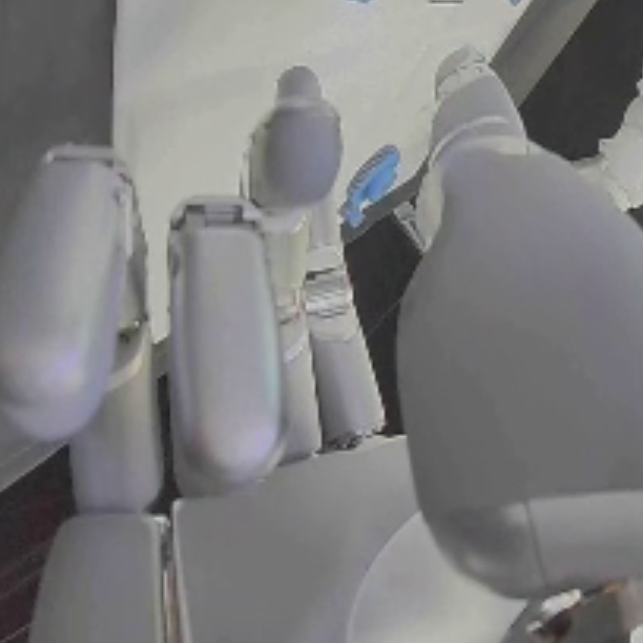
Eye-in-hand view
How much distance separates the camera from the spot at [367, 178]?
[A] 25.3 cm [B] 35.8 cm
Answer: B
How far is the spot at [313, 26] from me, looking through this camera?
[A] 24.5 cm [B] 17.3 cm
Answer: B
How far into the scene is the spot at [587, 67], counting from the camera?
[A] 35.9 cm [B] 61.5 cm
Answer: B
